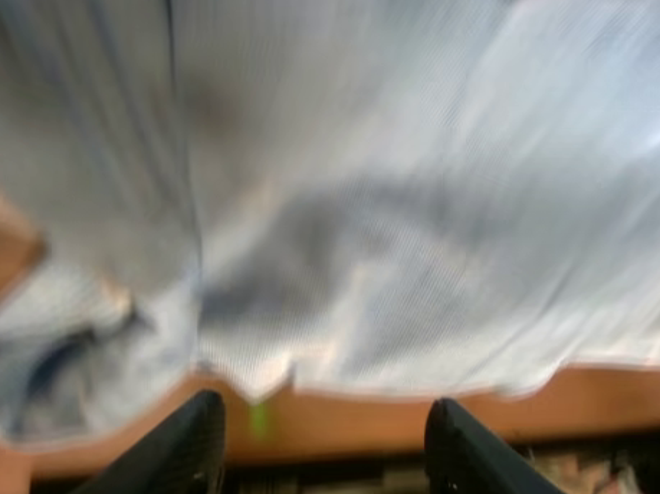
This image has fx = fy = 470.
Q1. How far from the camera would you say the spot at pixel [368, 35] is?
[A] 65 millimetres [B] 94 millimetres
A1. [B] 94 millimetres

Q2. How far from the camera would you say the spot at pixel [88, 256] is?
[A] 218 millimetres [B] 132 millimetres
A2. [B] 132 millimetres

Q3. How far from the camera would you say the spot at pixel [63, 89] is?
[A] 92 millimetres [B] 50 millimetres
A3. [A] 92 millimetres

Q4. How far from the camera would you say the spot at pixel [376, 420] is?
[A] 153 millimetres [B] 74 millimetres [C] 318 millimetres
A4. [C] 318 millimetres

Q5. How far from the camera would you say the spot at pixel [480, 132] is?
[A] 202 millimetres [B] 121 millimetres
A5. [B] 121 millimetres

Q6. How far from the camera would you say the spot at pixel [360, 420] is?
[A] 481 millimetres [B] 311 millimetres
A6. [B] 311 millimetres

